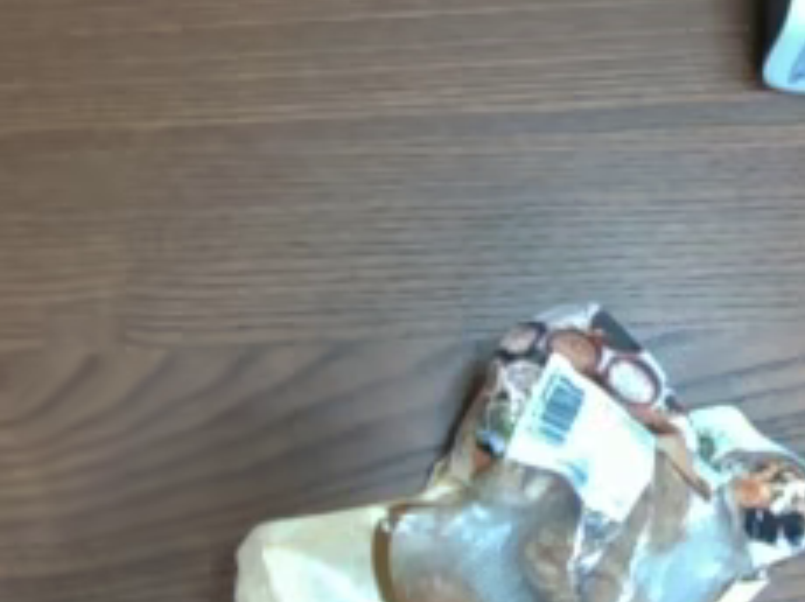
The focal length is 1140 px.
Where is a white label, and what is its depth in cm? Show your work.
Position in the image: (575, 439)
Opposite edges: (529, 402), (648, 482)
Size in the image = √((648 − 529)² + (482 − 402)²) = 143 px
Actual size ≈ 5.1 cm
Depth = focal length × actual size ÷ size in the image = 1140 × 5.1 ÷ 143 = 40.7 cm
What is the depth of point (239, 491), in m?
0.428
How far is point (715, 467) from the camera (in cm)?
41.4
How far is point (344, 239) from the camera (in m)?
0.449
